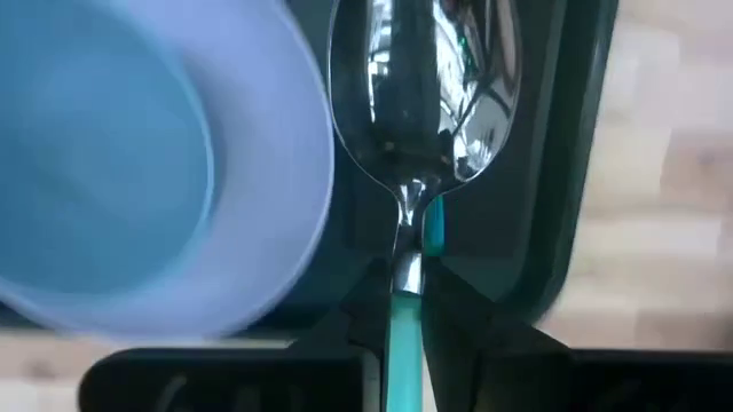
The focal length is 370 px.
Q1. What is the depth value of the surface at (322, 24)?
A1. 9.0 in

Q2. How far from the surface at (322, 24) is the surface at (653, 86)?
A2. 8.5 in

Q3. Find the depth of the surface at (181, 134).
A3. 9.6 in

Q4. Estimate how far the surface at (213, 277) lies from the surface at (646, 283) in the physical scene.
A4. 12.1 in

